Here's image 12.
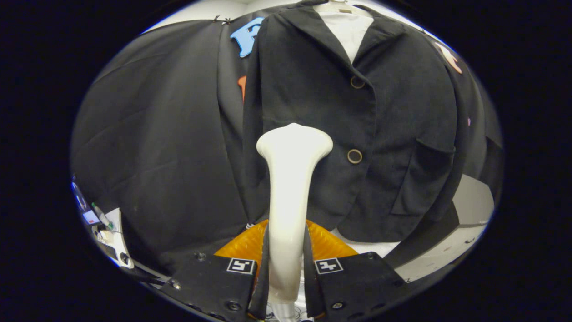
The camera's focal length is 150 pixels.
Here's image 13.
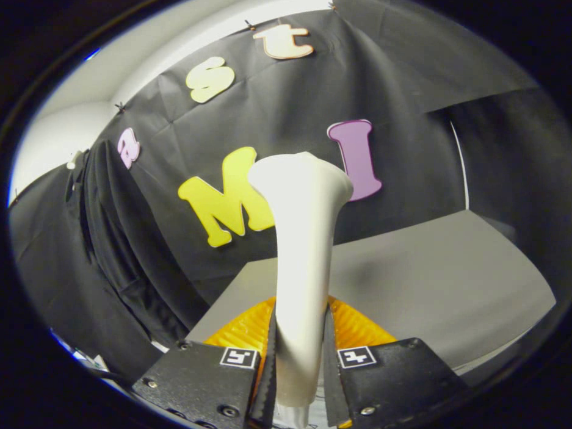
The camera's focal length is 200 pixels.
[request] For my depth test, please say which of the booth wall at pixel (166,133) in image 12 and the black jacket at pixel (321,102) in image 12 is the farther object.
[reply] the booth wall
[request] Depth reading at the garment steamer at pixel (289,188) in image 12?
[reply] 127 mm
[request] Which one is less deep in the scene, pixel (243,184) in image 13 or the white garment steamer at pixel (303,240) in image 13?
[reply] the white garment steamer at pixel (303,240) in image 13
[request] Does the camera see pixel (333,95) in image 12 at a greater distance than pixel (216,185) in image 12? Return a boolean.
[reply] false
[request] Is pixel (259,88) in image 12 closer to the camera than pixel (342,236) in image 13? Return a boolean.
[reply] true
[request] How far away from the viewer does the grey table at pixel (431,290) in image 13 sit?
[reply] 148 mm
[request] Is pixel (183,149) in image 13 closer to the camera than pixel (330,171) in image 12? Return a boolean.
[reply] false
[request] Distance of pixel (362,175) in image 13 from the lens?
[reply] 570 mm
